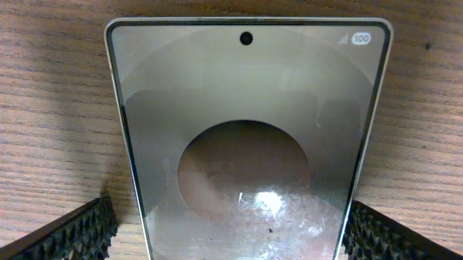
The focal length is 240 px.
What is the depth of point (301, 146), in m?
0.077
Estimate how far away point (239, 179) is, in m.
0.082
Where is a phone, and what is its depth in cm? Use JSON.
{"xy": [247, 91], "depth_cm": 7.0}
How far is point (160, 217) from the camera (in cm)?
8.9
